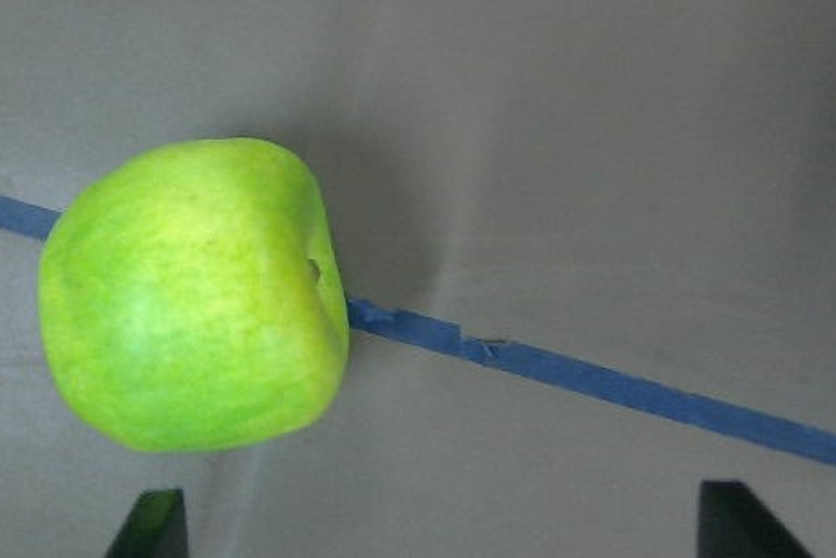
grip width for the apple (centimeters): 7
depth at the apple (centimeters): 18
